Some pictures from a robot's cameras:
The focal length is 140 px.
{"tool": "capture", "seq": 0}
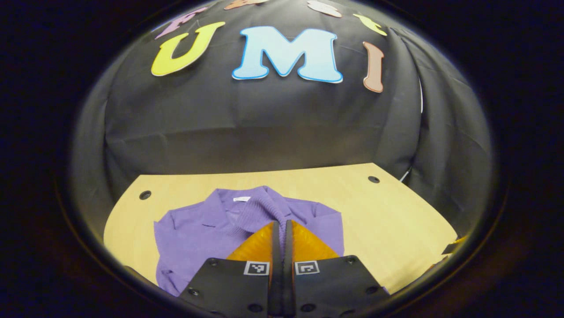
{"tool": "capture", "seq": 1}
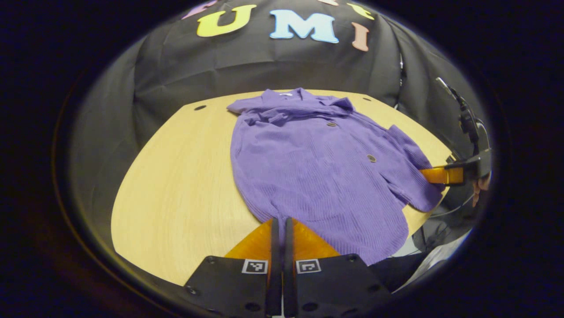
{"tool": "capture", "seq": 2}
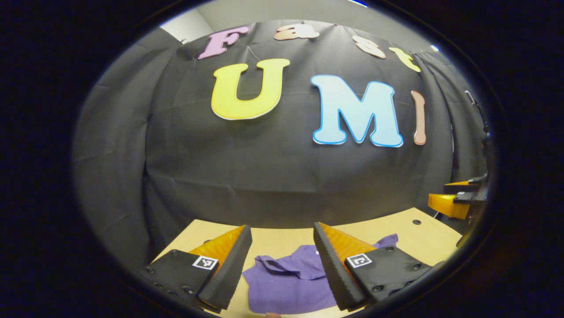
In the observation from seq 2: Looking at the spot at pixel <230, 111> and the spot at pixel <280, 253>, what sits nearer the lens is the spot at pixel <280, 253>.
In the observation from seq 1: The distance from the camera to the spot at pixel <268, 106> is 37.6 centimeters.
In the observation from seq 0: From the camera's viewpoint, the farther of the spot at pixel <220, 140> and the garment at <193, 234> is the spot at pixel <220, 140>.
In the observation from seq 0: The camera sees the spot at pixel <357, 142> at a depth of 58.5 centimeters.
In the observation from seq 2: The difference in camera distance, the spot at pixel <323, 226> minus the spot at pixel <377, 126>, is -35.1 centimeters.
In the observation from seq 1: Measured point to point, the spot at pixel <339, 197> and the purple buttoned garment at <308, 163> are 9.1 centimeters apart.
